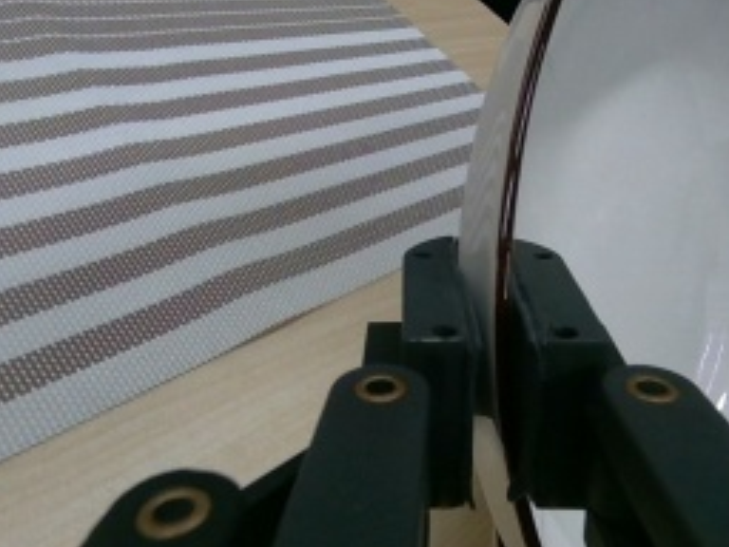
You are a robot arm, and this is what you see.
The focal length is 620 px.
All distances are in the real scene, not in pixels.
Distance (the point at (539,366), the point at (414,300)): 2 cm
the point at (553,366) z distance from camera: 7 cm
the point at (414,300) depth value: 9 cm
